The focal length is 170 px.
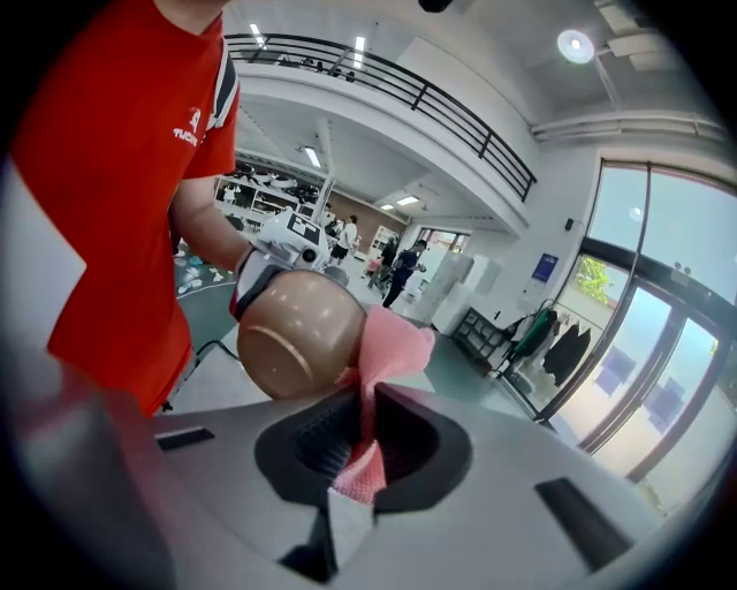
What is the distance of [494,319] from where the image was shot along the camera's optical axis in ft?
8.334

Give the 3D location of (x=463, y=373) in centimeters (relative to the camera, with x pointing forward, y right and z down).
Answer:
(206.6, 123.1, 105.2)

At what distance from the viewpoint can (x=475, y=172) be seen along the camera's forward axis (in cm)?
198.0

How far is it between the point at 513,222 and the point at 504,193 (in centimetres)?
55.3

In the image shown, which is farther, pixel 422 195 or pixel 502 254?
pixel 422 195

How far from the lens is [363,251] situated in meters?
6.179

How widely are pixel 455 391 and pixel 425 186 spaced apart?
3639 millimetres

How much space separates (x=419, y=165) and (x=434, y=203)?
1.604 metres

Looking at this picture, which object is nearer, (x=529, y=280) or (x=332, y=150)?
(x=529, y=280)

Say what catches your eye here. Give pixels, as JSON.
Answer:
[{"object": "cloth", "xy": [387, 343]}]

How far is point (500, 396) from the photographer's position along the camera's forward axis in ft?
6.051

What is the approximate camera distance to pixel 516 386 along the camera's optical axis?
2031 millimetres

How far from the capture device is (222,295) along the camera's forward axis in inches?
59.72

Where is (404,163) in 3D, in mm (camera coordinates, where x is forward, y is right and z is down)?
(2590, 573, -2350)

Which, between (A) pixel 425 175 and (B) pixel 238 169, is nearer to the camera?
(B) pixel 238 169

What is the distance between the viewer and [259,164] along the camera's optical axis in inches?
79.37

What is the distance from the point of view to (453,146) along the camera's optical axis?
1781mm

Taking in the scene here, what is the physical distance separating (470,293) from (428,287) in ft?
3.919
